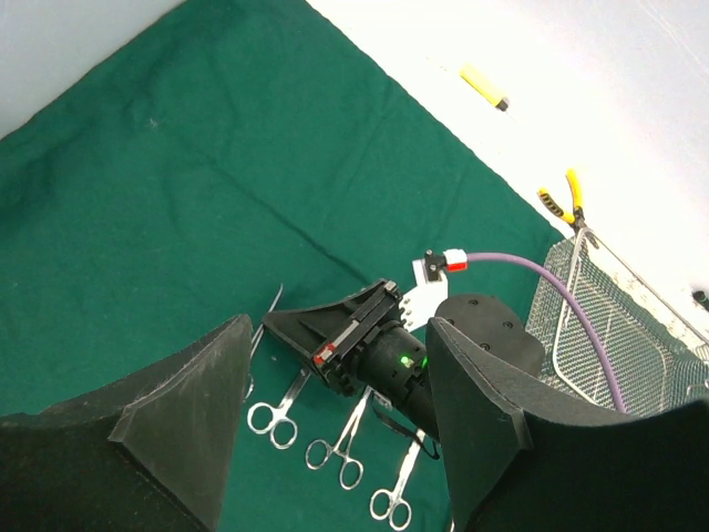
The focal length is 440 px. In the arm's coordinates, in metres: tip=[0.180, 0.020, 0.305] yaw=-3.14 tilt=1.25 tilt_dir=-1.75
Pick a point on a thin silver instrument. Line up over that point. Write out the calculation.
Thin silver instrument: pixel (348, 435)
Going straight down, the gripper lands at: (200, 384)
Error right in the image ≈ 0.152 m
Error up in the image ≈ -0.046 m
Image right, in the arm's axes = (cos(yaw), sin(yaw)) = (cos(-3.14), sin(-3.14)) = (-1.000, -0.002)
Image up, in the arm's axes = (-sin(yaw), cos(yaw)) = (0.002, -1.000)
Move = error right × image right + error up × image up = 0.152 × (-1.000, -0.002) + (-0.046) × (0.002, -1.000) = (-0.152, 0.046) m
Target = tip + move = (0.180, 0.020) + (-0.152, 0.046) = (0.028, 0.066) m
Length of the move = √((-0.152)² + 0.046²) = 0.159 m
Lined up before moving (within 0.02 m)? 0.159 ≥ 0.02, so no
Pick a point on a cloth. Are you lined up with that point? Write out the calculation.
Cloth: pixel (237, 155)
Going straight down, the gripper lands at: (200, 384)
Error right in the image ≈ 0.011 m
Error up in the image ≈ 0.243 m
Image right, in the arm's axes = (cos(yaw), sin(yaw)) = (cos(-3.14), sin(-3.14)) = (-1.000, -0.002)
Image up, in the arm's axes = (-sin(yaw), cos(yaw)) = (0.002, -1.000)
Move = error right × image right + error up × image up = 0.011 × (-1.000, -0.002) + 0.243 × (0.002, -1.000) = (-0.011, -0.243) m
Target = tip + move = (0.180, 0.020) + (-0.011, -0.243) = (0.169, -0.223) m
Length of the move = √((-0.011)² + (-0.243)²) = 0.243 m
Lined up (within 0.02 m)? 0.243 ≥ 0.02, so no
